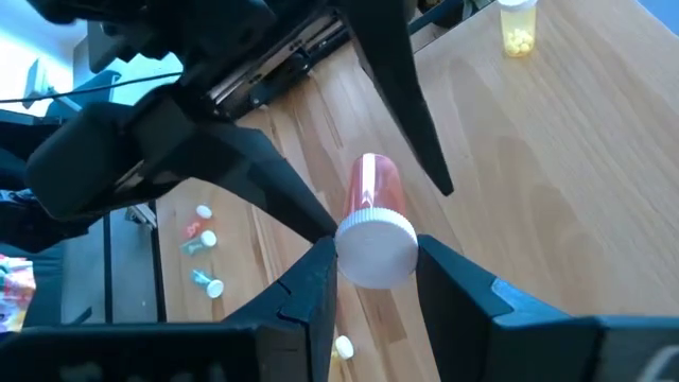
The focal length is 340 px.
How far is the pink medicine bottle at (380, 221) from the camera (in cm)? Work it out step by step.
Physical span ≈ 2.0 cm
Endpoints: (342, 221), (407, 221)
Span in the image = 407 - 342 = 65 px
Distance = focal length * physical span / span in the image = 340 * 2.0 / 65 = 10.5 cm
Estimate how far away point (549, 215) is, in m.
0.238
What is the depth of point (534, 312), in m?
0.061
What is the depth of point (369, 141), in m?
0.498
